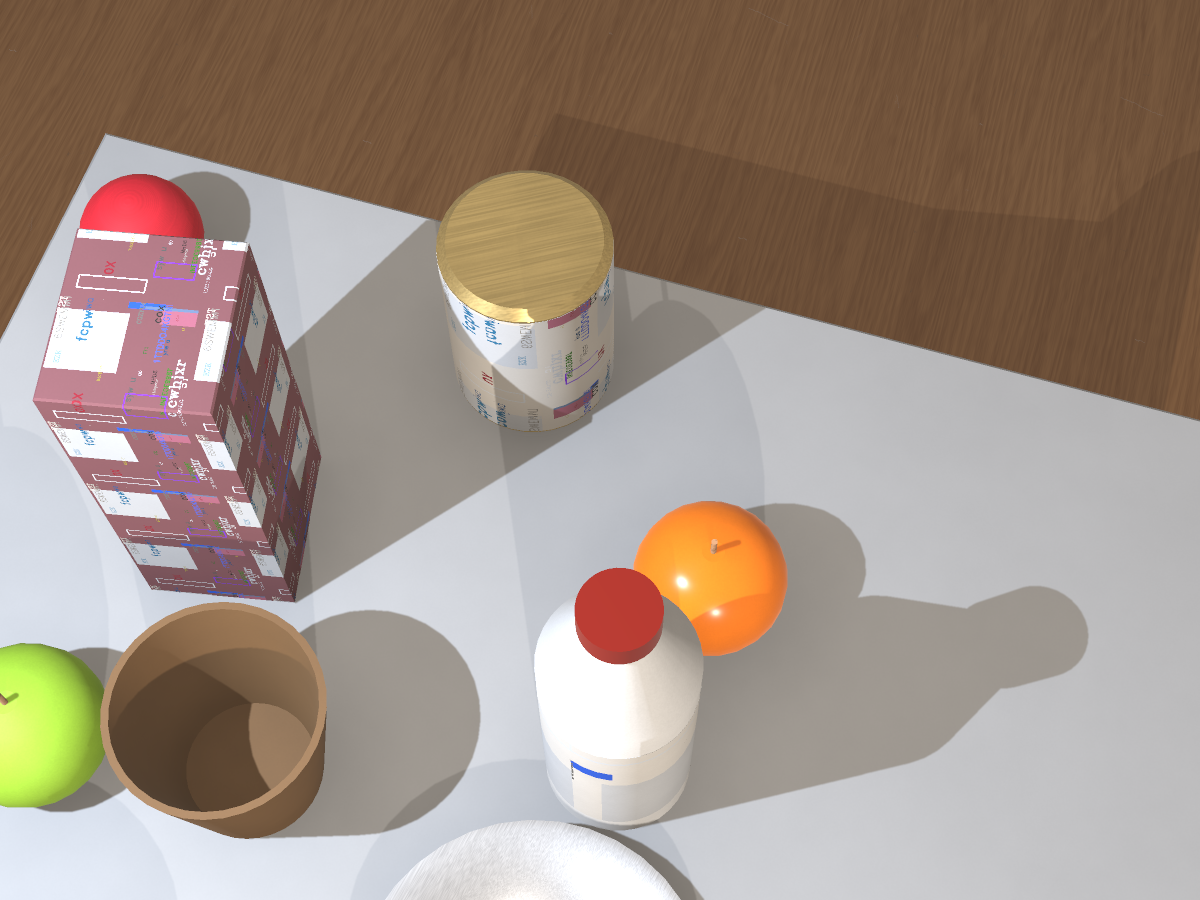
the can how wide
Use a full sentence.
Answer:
From the image, the width of the can is estimated at 71 mm.
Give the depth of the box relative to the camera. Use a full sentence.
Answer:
Measured from the camera, the box is 642 mm away.
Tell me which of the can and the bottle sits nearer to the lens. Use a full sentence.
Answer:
Between the can and the bottle, the one more in the foreground is the bottle.
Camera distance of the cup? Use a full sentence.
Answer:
In camera coordinates, the cup has a depth of 782 mm.
